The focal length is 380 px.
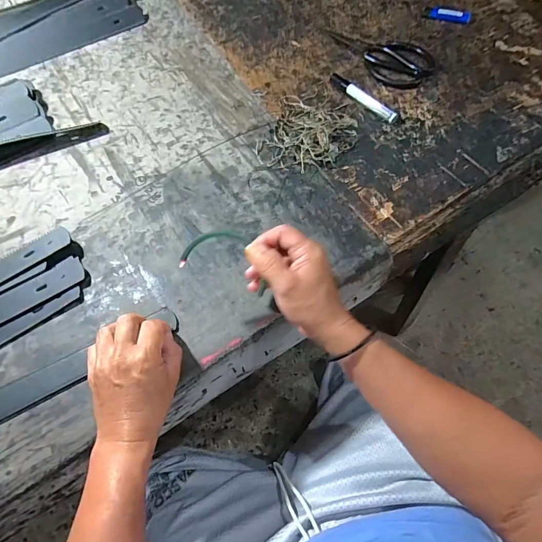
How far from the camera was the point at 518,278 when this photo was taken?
1.303 meters

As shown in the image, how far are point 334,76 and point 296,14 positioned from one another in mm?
199

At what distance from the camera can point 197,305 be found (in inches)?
17.58

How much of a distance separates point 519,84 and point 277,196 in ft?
1.452

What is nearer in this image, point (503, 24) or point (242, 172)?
point (242, 172)

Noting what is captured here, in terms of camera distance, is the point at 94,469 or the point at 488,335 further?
the point at 488,335

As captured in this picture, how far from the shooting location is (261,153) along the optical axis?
1.820 feet

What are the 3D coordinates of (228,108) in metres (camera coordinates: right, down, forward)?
(-0.068, -0.260, 0.603)

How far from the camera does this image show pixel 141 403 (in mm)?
348

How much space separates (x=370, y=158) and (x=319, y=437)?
410 millimetres

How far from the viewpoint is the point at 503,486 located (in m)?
0.304

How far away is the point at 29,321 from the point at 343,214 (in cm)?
40.8

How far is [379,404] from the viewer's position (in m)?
0.355

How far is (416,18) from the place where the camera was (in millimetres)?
690

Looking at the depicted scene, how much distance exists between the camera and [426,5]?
0.711 metres

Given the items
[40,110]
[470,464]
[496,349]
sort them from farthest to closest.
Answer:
[496,349] > [40,110] > [470,464]

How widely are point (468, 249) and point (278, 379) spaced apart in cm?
79.8

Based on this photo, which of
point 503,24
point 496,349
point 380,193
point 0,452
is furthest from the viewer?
point 496,349

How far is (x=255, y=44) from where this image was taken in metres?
0.679

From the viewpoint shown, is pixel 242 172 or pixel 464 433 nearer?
pixel 464 433

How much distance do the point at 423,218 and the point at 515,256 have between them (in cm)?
106.8

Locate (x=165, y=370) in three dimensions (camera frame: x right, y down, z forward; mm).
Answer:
(-104, 98, 371)

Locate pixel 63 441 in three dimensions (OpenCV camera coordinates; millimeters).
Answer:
(-210, 172, 380)
